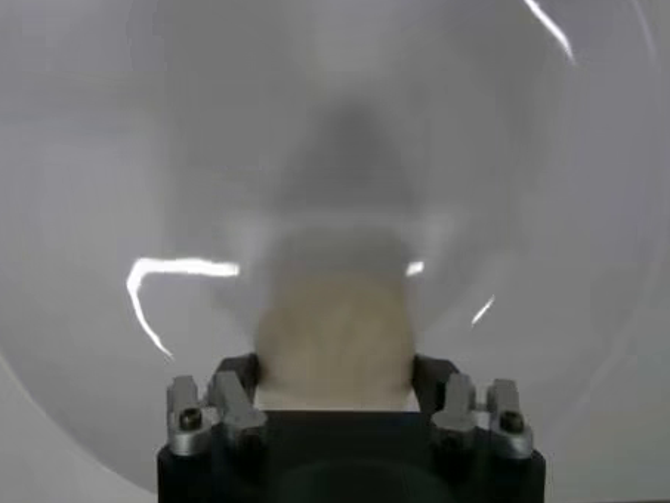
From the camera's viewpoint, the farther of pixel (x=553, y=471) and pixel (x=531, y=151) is pixel (x=553, y=471).
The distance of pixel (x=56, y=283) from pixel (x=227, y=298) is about 8.1 cm.
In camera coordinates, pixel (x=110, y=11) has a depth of 20.4 cm.
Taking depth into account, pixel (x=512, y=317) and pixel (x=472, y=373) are 3.6 cm apart.
